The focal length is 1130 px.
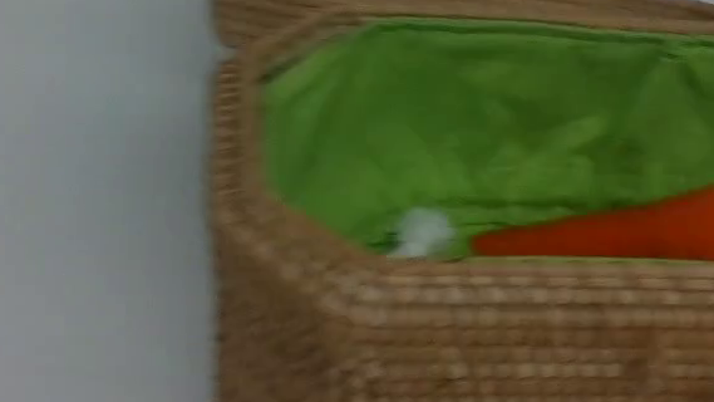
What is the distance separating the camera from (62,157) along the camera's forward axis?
56.6 centimetres

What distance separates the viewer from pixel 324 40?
448 millimetres

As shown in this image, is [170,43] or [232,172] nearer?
[232,172]

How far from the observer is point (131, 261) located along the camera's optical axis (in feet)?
1.690

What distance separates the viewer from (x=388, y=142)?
1.610 ft

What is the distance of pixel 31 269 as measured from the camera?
1.659 feet

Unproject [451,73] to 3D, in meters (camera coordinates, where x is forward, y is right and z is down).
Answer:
(0.478, 0.040, -0.054)

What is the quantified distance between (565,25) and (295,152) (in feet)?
0.410

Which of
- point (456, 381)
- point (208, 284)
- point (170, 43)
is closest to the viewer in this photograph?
point (456, 381)

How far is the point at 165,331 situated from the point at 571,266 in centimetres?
19.9

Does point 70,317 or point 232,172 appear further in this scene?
point 70,317

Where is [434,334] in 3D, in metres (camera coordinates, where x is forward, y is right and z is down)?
(0.352, 0.024, 0.041)

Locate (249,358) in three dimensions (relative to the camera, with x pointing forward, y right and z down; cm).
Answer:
(39.7, -3.7, 5.4)

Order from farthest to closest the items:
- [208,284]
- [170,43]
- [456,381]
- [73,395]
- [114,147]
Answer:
[170,43] → [114,147] → [208,284] → [73,395] → [456,381]

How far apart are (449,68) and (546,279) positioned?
149mm

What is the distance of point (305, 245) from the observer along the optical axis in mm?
360

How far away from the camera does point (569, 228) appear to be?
1.629ft

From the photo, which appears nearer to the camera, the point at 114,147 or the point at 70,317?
the point at 70,317

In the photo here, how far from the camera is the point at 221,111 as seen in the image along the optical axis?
412mm

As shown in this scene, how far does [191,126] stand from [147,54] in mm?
71

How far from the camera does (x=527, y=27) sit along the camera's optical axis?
1.529 ft

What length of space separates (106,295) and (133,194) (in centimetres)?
6.8
